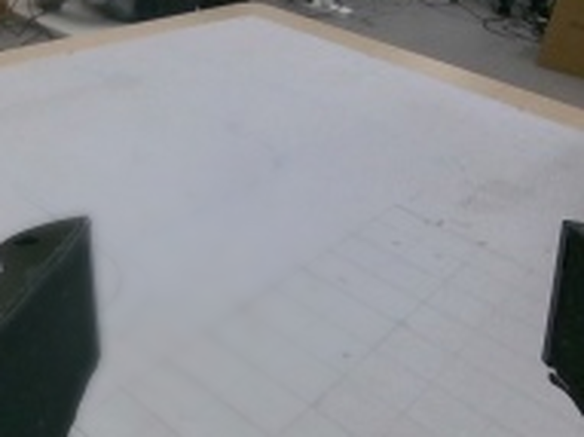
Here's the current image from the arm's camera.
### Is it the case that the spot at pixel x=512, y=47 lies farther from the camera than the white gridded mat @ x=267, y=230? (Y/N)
Y

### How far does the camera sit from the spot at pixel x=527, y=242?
Looking through the camera, the spot at pixel x=527, y=242 is about 32.2 centimetres away.

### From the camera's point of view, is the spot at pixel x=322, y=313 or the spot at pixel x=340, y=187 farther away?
Depth comparison of the spot at pixel x=340, y=187 and the spot at pixel x=322, y=313: the farther is the spot at pixel x=340, y=187.

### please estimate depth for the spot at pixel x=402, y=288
The camera depth at the spot at pixel x=402, y=288 is 27.6 centimetres.

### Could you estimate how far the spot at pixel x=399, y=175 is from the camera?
Relative to the camera, the spot at pixel x=399, y=175 sits at a depth of 36.4 centimetres.

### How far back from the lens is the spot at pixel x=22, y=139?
Relative to the camera, the spot at pixel x=22, y=139 sits at a depth of 33.8 centimetres.

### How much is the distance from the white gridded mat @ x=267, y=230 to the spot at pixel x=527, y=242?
The 3D distance between the white gridded mat @ x=267, y=230 and the spot at pixel x=527, y=242 comes to 12.5 centimetres.

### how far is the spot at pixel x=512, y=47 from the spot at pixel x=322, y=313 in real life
The estimated distance from the spot at pixel x=512, y=47 to the spot at pixel x=322, y=313 is 292.2 centimetres.

